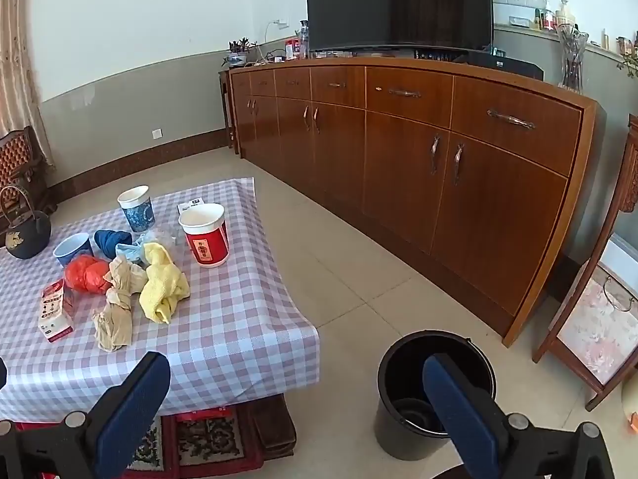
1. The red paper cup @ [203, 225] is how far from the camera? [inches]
15 in
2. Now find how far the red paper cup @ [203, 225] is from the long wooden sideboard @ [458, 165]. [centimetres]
74 cm
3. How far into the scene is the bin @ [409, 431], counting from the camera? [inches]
17 in
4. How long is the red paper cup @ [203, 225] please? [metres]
0.09 m
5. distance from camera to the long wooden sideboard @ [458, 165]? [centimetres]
76 cm
